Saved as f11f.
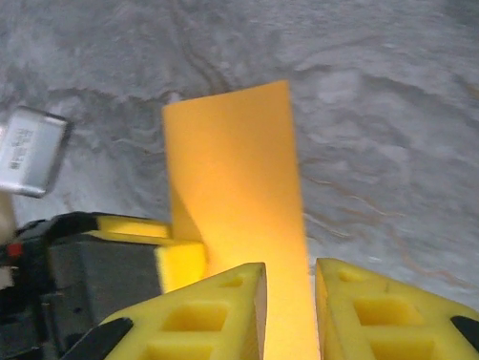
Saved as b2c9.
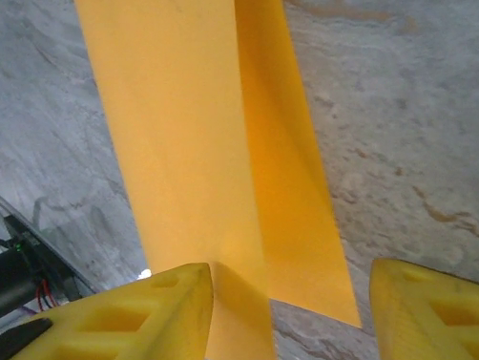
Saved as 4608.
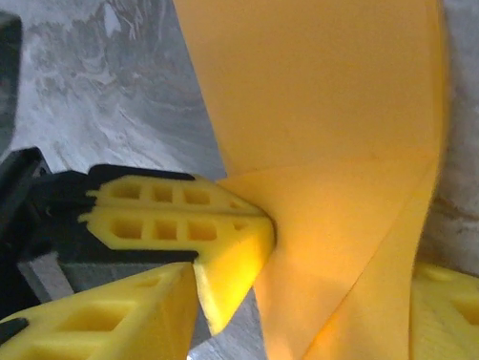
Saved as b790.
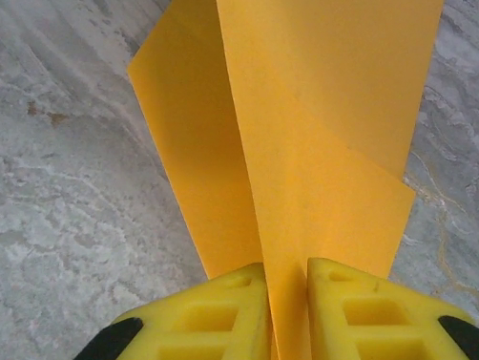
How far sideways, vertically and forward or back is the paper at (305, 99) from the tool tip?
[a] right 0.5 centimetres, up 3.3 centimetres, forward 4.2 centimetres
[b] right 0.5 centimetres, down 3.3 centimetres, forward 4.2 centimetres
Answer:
[a] right 0.5 centimetres, up 3.3 centimetres, forward 4.2 centimetres
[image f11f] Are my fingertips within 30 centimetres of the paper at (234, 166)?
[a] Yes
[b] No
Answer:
[a] Yes
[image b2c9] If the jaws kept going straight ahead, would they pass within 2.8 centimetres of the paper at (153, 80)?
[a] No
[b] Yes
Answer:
[a] No
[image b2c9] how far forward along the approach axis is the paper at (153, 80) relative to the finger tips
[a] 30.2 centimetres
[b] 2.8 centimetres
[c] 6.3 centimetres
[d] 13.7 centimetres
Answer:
[c] 6.3 centimetres
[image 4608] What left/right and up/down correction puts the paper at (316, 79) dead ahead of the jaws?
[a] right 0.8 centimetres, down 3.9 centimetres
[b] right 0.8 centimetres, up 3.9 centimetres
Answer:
[b] right 0.8 centimetres, up 3.9 centimetres
